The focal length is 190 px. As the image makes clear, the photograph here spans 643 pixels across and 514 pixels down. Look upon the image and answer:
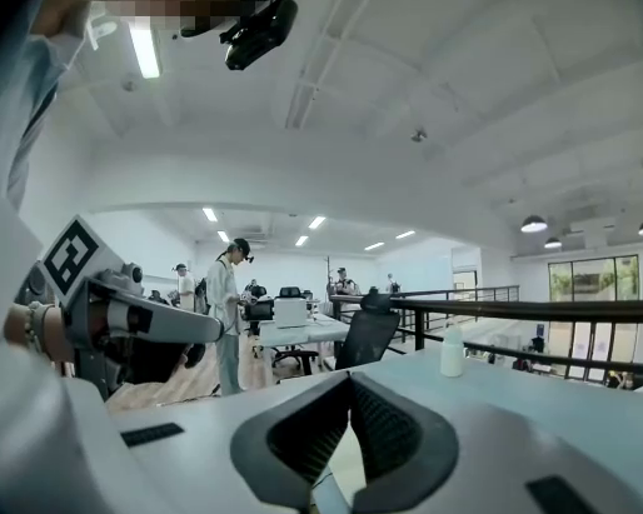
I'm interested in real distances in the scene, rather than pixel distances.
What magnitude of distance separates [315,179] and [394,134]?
162.3 cm

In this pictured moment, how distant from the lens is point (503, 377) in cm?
39.2

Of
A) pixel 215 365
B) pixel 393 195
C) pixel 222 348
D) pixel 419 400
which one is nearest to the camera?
pixel 419 400

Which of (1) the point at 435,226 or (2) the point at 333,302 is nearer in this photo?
(2) the point at 333,302

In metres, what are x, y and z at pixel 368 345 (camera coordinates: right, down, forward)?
(0.310, 0.609, 1.166)

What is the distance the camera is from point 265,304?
6.677 feet

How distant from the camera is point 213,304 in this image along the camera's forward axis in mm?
1549

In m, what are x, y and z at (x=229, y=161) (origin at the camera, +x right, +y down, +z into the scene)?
(-1.214, -1.237, 2.293)

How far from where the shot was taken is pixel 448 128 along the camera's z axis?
2408mm

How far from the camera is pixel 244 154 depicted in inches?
92.98

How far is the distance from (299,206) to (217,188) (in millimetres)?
1061

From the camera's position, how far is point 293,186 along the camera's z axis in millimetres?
2504

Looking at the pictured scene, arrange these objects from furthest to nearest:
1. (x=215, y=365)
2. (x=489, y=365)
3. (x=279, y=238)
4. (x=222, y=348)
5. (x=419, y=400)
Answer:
1. (x=279, y=238)
2. (x=215, y=365)
3. (x=222, y=348)
4. (x=489, y=365)
5. (x=419, y=400)

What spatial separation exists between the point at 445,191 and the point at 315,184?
9.551ft

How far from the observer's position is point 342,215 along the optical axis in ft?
8.975

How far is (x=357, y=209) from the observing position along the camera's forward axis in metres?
2.795

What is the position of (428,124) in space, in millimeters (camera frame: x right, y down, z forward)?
(1635, -2233, 2455)

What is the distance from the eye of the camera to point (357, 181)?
9.257ft

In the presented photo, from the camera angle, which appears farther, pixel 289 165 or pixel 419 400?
pixel 289 165

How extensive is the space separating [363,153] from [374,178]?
46.7cm

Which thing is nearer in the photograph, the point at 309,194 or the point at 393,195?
the point at 309,194

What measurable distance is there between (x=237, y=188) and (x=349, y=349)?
2228 mm

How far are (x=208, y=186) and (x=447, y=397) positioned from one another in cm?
282.2
